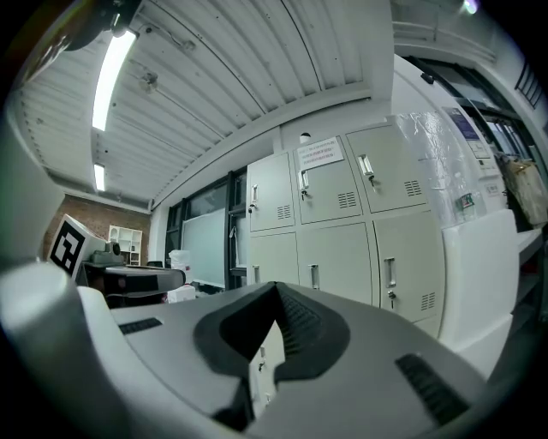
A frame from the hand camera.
How far is it from the point at 253,249 over to the point at 322,109? Answer in m. 1.63 m.
Pick the nearer of the point at 253,249 and the point at 229,188. The point at 253,249.
What's the depth to the point at 322,109? Answer in m. 1.17 m.
how far away is the point at 229,208 from the camera in this shot
Answer in m. 1.84 m.
what depth is the point at 199,229 at
Answer in m. 2.31 m.
